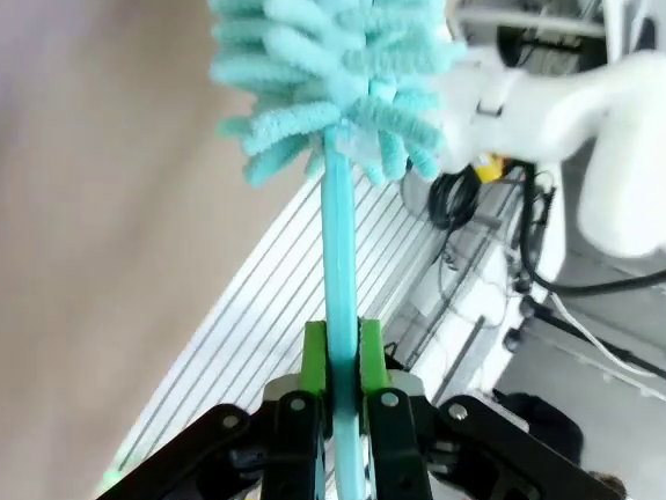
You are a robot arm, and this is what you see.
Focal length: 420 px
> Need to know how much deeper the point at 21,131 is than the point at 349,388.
~2.1 in
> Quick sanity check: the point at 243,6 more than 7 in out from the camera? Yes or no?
No
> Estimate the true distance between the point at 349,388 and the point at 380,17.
~4.3 in
